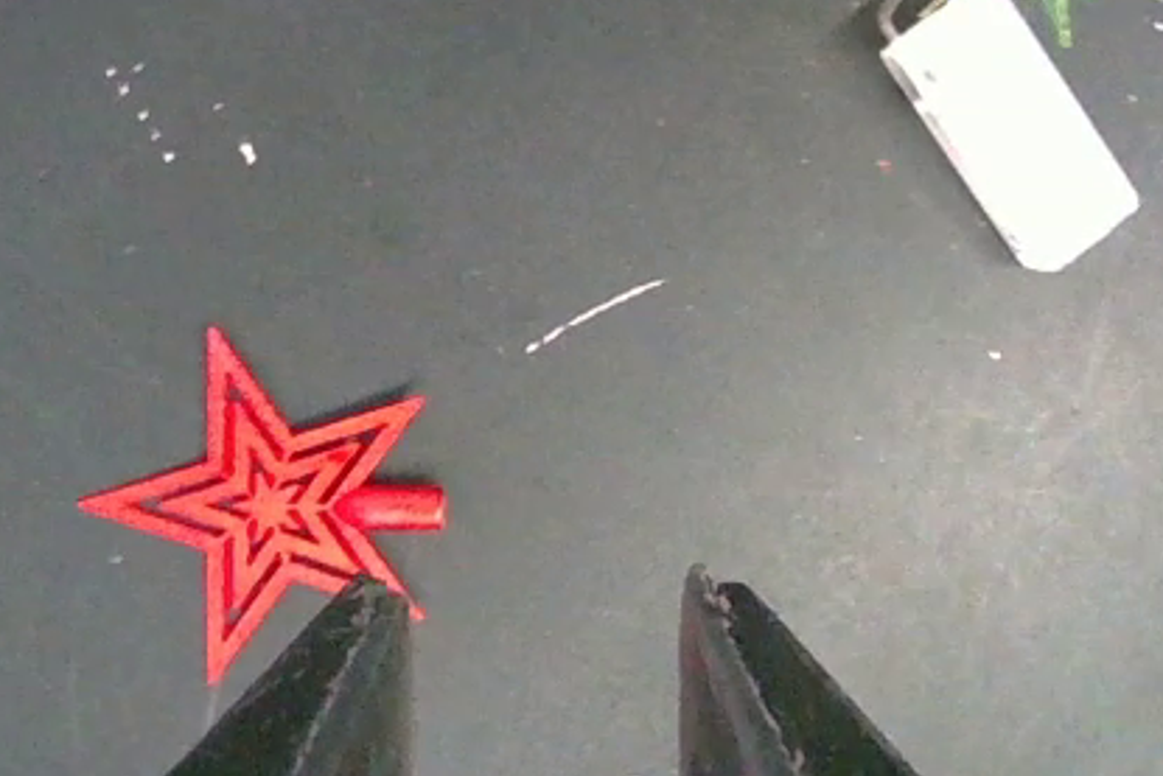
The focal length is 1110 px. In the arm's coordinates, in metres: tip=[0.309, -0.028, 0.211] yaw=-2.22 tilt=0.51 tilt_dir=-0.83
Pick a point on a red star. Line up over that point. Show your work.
Red star: pixel (278, 508)
Spot straight below the gripper: (488, 420)
Gap right in the image ≈ -0.056 m
Gap up in the image ≈ -0.022 m
Image right, in the arm's axes = (cos(yaw), sin(yaw)) = (cos(-2.22), sin(-2.22)) = (-0.605, -0.797)
Image up, in the arm's axes = (-sin(yaw), cos(yaw)) = (0.797, -0.605)
Move = gap right × image right + gap up × image up = -0.056 × (-0.605, -0.797) + (-0.022) × (0.797, -0.605) = (0.016, 0.058) m
Target = tip + move = (0.309, -0.028) + (0.016, 0.058) = (0.325, 0.030) m
Length of the move = √(0.016² + 0.058²) = 0.060 m
Lined up before moving (within 0.02 m)? 0.060 ≥ 0.02, so no
